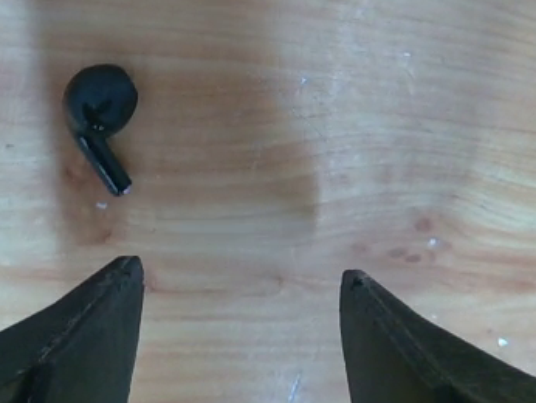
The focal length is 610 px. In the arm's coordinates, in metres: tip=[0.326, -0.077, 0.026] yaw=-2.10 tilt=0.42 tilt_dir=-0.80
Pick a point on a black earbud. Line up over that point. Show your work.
Black earbud: pixel (99, 93)
Spot straight below the gripper: (229, 238)
Gap right in the picture ≈ -0.030 m
Gap up in the picture ≈ 0.044 m
Picture right, in the arm's axes = (cos(yaw), sin(yaw)) = (cos(-2.10), sin(-2.10)) = (-0.505, -0.863)
Picture up, in the arm's axes = (-sin(yaw), cos(yaw)) = (0.863, -0.505)
Move = gap right × picture right + gap up × picture up = -0.030 × (-0.505, -0.863) + 0.044 × (0.863, -0.505) = (0.053, 0.004) m
Goal = tip + move = (0.326, -0.077) + (0.053, 0.004) = (0.379, -0.073) m
Distance to move = √(0.053² + 0.004²) = 0.053 m
Already lined up (within 0.02 m)? 0.053 ≥ 0.02, so no
